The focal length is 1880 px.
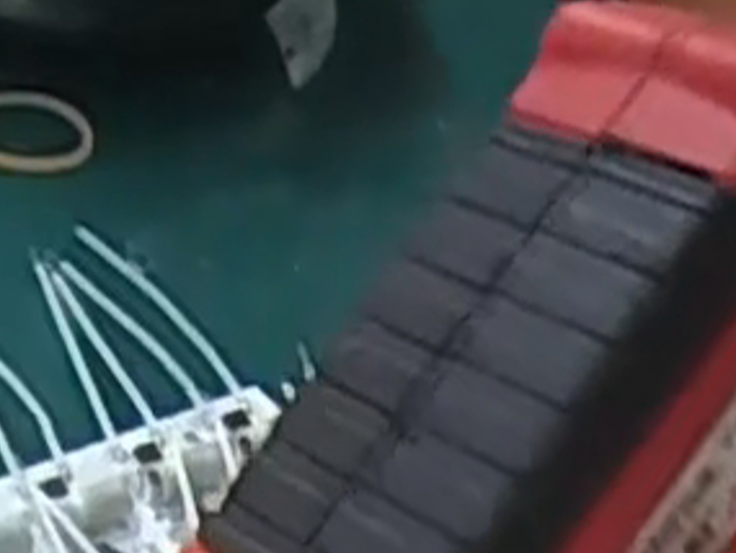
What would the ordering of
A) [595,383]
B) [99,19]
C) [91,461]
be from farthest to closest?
[99,19], [91,461], [595,383]

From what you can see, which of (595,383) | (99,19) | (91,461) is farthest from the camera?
(99,19)

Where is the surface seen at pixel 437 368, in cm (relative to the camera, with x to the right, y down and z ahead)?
(0.5, 0.7, 14.6)

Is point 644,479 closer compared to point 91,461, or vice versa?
point 644,479

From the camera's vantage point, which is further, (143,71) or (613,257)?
(143,71)

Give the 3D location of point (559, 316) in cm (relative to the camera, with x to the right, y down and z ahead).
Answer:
(1.4, 0.3, 14.4)

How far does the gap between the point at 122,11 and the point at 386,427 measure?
26.1 centimetres

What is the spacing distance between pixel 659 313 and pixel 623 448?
0.010 metres

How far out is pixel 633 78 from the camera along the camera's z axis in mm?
152

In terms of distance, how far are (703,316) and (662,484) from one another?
1.3cm

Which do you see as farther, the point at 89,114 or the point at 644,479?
the point at 89,114

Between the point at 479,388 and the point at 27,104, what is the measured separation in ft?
0.890

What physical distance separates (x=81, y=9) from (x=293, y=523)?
10.38 inches

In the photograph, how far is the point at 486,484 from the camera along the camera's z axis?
0.455 feet

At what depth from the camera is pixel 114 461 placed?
0.299 m

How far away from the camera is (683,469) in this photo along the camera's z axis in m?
0.146

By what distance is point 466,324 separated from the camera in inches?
5.78

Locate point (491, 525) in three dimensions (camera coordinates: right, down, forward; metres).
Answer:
(0.009, 0.018, 0.137)

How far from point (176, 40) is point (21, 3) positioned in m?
0.035

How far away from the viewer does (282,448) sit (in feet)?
0.494

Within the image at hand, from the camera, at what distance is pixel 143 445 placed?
302 millimetres

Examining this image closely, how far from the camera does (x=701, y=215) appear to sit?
5.63 inches

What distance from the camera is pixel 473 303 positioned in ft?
0.484
